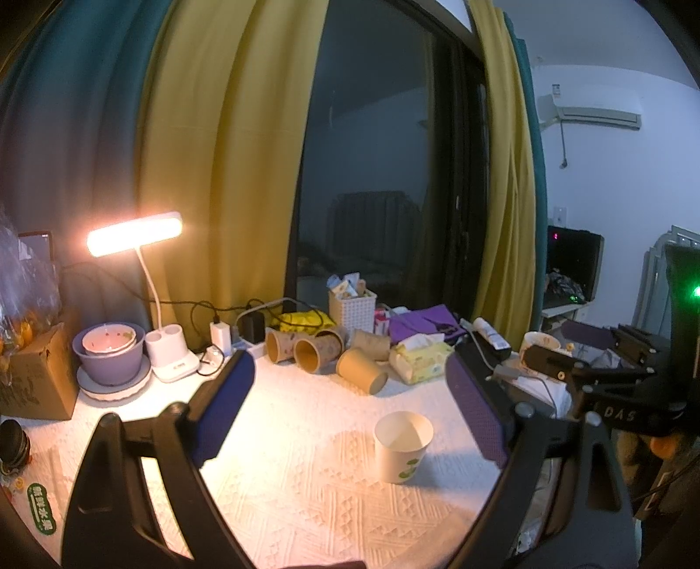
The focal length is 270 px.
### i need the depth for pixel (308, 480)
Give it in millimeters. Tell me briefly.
Maybe 269 millimetres.

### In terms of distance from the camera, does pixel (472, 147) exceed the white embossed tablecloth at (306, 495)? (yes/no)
yes

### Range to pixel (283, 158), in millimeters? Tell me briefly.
Roughly 508 millimetres.

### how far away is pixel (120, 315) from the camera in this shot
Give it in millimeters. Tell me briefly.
The depth is 411 millimetres.

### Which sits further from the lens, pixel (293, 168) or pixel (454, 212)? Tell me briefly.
Pixel (454, 212) is the farther one.

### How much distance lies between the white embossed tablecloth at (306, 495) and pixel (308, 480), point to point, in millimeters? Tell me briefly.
25 millimetres or so.

